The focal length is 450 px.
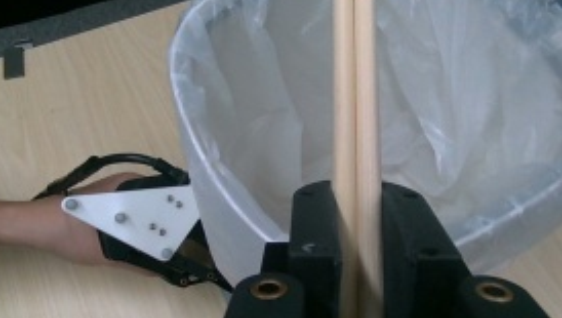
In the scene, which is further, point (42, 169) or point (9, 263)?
point (42, 169)

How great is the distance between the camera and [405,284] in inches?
2.99

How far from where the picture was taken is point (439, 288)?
7.2cm

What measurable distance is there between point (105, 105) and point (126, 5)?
0.973 meters

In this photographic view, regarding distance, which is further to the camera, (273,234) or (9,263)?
(9,263)

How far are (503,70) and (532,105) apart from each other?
0.088 ft

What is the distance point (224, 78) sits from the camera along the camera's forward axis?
25.2 cm

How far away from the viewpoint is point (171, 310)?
0.394 m

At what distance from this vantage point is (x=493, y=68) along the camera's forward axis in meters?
0.263

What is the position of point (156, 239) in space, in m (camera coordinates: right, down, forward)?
(-0.078, 0.051, 0.285)

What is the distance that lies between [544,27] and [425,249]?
0.217 metres

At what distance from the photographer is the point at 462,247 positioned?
177 millimetres

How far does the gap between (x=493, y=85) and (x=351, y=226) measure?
0.694 ft

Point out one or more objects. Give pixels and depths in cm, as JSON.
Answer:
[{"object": "chopsticks", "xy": [351, 132], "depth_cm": 11.6}]

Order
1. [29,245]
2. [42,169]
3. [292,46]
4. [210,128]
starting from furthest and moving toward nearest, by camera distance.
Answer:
[42,169]
[29,245]
[292,46]
[210,128]

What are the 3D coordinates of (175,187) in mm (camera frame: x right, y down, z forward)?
(-68, 19, 294)

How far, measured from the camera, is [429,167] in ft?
1.144

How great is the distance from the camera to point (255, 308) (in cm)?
6.5
